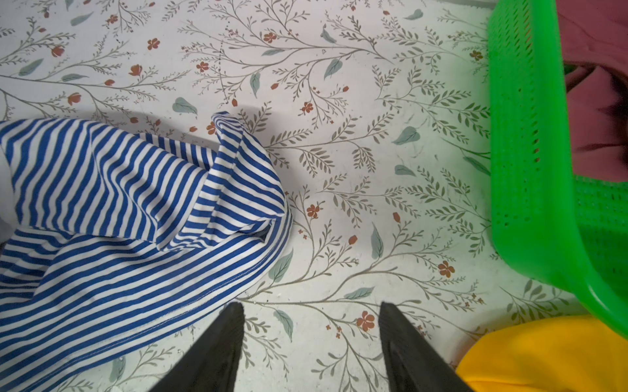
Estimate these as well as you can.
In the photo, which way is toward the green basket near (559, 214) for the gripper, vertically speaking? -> up
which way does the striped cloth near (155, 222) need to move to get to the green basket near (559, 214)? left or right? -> right
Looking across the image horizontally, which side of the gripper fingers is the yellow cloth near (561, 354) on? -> right
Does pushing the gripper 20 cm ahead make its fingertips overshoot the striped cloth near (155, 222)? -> yep
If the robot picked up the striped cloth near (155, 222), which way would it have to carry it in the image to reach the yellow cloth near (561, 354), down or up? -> down
